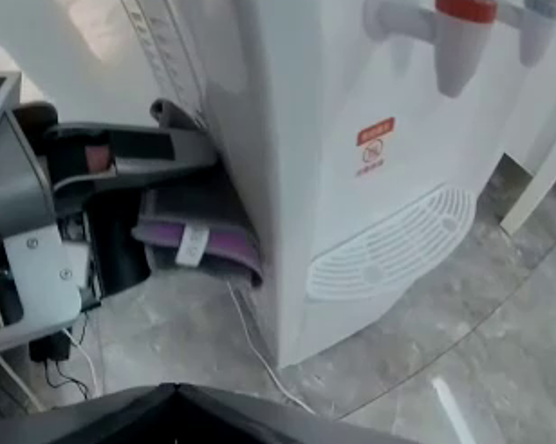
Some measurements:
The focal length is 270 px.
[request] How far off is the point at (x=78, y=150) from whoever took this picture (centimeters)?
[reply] 11.3 cm
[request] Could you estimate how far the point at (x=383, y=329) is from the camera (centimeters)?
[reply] 61.4 cm
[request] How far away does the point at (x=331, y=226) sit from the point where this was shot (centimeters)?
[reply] 24.1 cm
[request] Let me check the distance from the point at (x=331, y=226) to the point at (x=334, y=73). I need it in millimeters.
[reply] 132 mm
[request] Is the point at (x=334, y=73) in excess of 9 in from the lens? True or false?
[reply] false
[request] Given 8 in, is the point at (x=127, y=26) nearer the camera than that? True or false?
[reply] false
